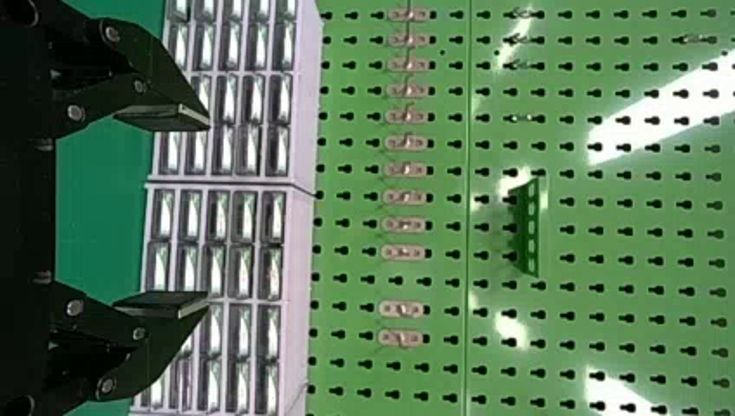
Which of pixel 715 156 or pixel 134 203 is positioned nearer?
pixel 134 203

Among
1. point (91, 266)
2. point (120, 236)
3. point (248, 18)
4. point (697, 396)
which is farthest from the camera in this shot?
point (697, 396)

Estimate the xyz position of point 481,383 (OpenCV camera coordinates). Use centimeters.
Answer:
(19.5, 30.2, 65.0)

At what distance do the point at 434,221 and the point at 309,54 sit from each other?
35.7cm

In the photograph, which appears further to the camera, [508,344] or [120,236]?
[508,344]

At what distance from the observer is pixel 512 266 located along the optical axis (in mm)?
662

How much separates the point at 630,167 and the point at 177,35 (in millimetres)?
790

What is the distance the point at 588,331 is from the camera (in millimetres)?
645

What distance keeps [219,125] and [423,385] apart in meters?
0.549

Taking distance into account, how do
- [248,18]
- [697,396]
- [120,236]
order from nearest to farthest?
[120,236], [248,18], [697,396]

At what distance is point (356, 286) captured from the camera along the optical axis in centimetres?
67.8

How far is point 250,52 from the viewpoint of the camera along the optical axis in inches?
22.22

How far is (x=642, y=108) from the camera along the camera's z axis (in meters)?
0.668

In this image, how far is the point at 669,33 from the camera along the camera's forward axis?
26.57 inches

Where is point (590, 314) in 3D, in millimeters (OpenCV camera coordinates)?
(386, 180, 648)

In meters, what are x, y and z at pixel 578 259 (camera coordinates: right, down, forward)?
(0.368, 0.084, 0.655)

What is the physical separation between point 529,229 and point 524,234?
19 millimetres

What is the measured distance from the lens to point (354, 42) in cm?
73.3

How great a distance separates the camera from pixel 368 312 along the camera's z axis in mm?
671

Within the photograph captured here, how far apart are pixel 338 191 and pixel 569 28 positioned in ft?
1.719

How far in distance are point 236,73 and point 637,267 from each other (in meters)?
0.740

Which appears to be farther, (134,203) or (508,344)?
(508,344)

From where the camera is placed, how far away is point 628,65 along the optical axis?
0.676 m
